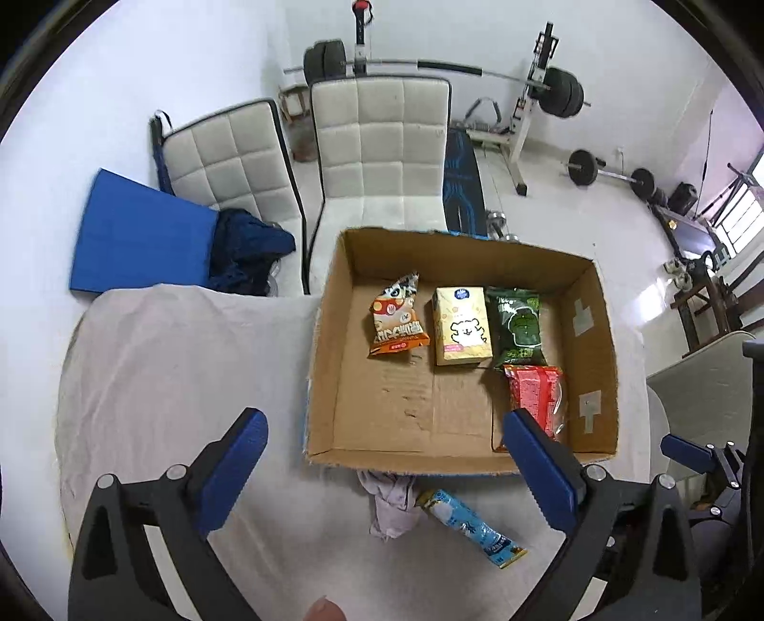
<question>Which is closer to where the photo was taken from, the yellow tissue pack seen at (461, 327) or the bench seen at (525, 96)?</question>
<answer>The yellow tissue pack</answer>
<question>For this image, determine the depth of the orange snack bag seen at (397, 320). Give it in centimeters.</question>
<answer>Approximately 33.8 centimeters</answer>
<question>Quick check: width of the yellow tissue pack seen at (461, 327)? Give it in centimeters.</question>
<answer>Approximately 6.6 centimeters</answer>
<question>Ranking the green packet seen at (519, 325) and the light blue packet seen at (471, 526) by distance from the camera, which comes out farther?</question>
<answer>The green packet</answer>
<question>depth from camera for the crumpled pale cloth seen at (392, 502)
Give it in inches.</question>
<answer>Approximately 11.9 inches</answer>
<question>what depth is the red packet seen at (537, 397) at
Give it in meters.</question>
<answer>Approximately 0.302 meters</answer>
